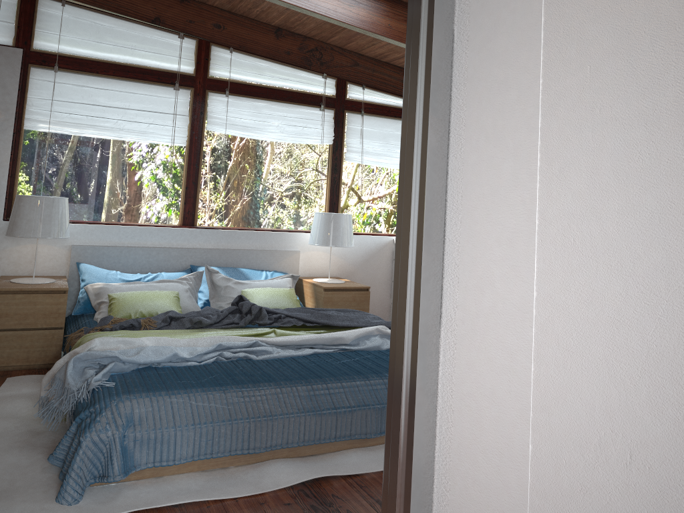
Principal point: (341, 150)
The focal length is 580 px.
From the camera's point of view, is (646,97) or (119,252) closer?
(646,97)

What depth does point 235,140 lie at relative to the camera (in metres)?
5.21

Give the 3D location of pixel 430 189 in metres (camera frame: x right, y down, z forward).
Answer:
(0.16, 0.07, 1.09)

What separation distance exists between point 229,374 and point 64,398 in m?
0.73

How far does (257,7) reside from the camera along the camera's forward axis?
508 cm

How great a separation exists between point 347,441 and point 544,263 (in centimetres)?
224

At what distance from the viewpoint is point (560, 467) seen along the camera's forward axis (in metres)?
0.81

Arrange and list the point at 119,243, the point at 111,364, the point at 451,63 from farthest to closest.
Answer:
1. the point at 119,243
2. the point at 111,364
3. the point at 451,63

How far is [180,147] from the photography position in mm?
4988

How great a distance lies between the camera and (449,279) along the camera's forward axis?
1.07 meters

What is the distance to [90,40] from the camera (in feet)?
15.3

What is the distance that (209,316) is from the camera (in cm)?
361

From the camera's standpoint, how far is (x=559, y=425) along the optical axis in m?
0.82

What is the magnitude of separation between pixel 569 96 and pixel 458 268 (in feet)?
1.22

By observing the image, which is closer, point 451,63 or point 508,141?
point 508,141

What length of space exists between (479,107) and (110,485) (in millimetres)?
2183

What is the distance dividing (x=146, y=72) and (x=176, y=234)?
1375 millimetres

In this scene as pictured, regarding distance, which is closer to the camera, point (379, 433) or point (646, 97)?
point (646, 97)

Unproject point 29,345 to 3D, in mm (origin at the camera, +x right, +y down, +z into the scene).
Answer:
(-1995, 1241, 3723)

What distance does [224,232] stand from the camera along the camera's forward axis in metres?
4.97

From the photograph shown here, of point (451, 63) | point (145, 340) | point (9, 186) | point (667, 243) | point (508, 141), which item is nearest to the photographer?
point (667, 243)

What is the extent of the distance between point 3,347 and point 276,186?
2454mm

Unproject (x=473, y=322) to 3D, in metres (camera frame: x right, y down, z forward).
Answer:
(0.23, 0.30, 1.00)
